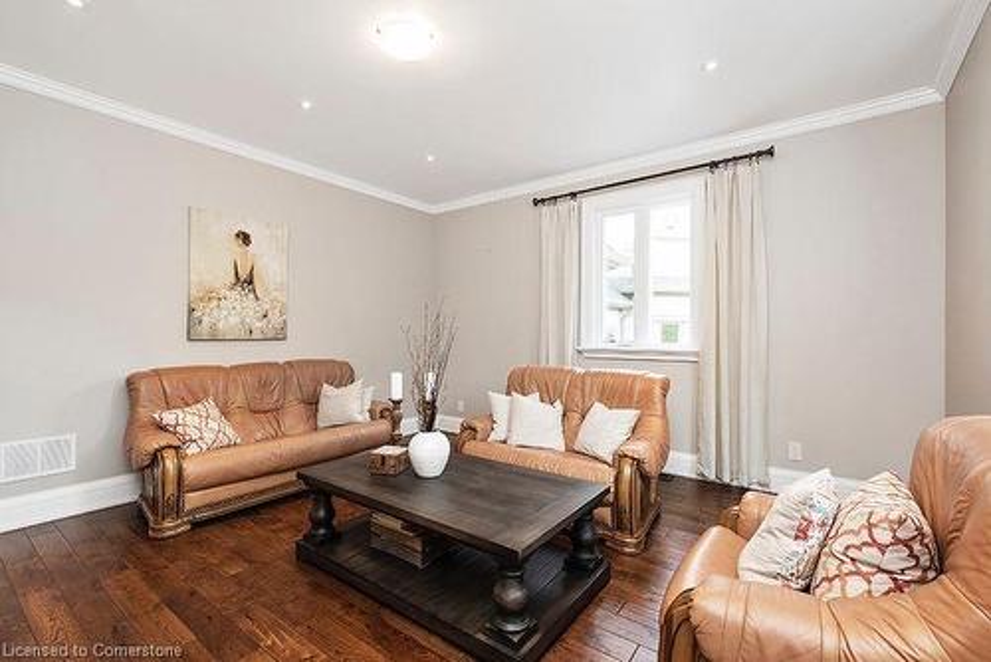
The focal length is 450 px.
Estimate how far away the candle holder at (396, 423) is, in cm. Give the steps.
Endpoints: (395, 398), (396, 444)
Real size ≈ 36.5 cm
Size in pixels = sqrt((396 - 395)^2 + (444 - 398)^2) = 46 px
Depth = focal length * real size / size in pixels = 450 * 36.5 / 46 = 357.1 cm
